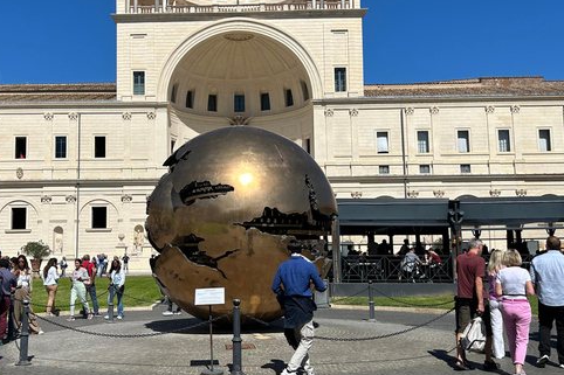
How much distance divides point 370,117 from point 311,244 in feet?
122

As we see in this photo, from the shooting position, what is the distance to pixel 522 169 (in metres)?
46.5

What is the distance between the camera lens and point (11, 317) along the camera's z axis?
11.1 metres

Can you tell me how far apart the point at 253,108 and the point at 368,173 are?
13.1 m

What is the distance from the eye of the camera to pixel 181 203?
9.72m

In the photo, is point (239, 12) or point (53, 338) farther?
point (239, 12)

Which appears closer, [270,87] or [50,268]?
[50,268]

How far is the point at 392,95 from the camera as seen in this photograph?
1891 inches

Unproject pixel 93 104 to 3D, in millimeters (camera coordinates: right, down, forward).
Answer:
(-15821, -6969, 43361)

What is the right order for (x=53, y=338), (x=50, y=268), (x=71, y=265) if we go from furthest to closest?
(x=71, y=265)
(x=50, y=268)
(x=53, y=338)

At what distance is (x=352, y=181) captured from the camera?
44.8m

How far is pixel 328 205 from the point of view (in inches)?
423

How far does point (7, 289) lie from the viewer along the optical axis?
11025 millimetres

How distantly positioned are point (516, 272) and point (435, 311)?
9083 millimetres

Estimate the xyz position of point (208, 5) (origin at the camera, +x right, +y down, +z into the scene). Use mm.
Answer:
(-6976, -17186, 50365)

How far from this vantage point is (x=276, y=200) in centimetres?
970

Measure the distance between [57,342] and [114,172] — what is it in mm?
33965

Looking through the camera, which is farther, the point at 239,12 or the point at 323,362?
the point at 239,12

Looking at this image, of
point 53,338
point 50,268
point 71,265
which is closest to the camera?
point 53,338

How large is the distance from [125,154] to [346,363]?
37.9m

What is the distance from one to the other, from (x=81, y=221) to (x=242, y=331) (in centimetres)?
3476

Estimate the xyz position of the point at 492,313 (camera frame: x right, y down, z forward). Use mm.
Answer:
(3302, 2012, 8729)

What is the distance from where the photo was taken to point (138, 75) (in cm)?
4498
